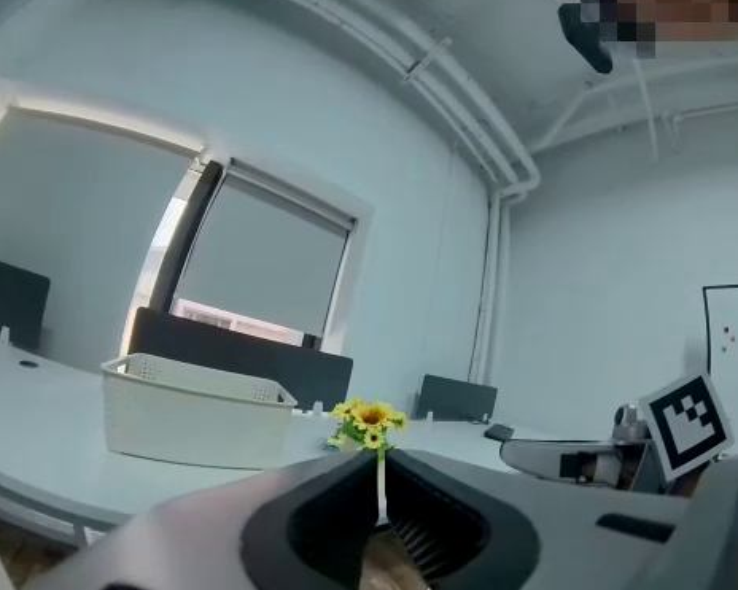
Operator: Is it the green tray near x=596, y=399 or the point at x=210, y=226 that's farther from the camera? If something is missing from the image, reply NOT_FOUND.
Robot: NOT_FOUND
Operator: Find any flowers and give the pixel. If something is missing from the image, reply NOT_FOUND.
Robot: x=371, y=423
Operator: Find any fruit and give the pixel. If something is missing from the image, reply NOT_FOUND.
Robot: NOT_FOUND
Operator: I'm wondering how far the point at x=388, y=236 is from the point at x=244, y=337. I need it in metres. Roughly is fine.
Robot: 0.86
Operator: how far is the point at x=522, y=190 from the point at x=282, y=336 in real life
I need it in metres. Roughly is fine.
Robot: 2.18
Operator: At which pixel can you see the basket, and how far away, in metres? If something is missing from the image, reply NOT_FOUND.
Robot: x=196, y=414, 0.32 m
